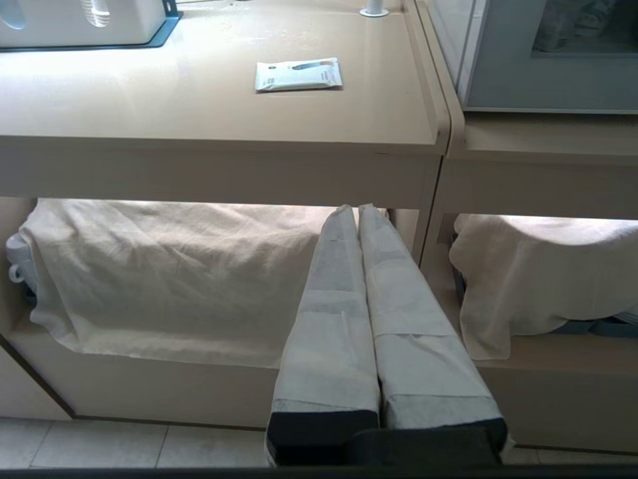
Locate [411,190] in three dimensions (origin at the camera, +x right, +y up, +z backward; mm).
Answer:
(118, 62, -547)

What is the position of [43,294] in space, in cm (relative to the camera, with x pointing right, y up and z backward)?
(-56.7, -11.3, -88.2)

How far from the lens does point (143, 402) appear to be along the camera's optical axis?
3.451 feet

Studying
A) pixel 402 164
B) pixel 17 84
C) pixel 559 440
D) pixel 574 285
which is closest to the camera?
pixel 402 164

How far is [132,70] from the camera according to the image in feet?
2.171

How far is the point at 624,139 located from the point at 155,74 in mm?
635

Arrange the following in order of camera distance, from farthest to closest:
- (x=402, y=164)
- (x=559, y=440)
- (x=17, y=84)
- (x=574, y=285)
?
(x=559, y=440)
(x=574, y=285)
(x=17, y=84)
(x=402, y=164)

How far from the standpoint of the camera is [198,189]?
56.0 cm

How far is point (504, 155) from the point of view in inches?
19.37

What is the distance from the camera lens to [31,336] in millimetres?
901

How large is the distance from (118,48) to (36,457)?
103.9 cm

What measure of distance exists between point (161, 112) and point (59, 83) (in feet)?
0.664

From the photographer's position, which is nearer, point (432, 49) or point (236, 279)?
point (432, 49)

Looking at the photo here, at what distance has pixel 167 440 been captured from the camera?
112.0 centimetres

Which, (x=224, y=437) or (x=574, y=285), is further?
(x=224, y=437)

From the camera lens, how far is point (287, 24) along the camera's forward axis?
80.2 centimetres

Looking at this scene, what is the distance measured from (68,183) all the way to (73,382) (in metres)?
0.647

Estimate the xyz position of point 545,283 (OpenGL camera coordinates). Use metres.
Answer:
(0.413, -0.081, -0.780)

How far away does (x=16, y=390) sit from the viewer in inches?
40.86

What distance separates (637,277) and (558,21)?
0.529m

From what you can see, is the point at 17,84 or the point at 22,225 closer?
the point at 17,84

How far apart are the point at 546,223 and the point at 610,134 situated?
270mm

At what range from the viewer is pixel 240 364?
863 mm
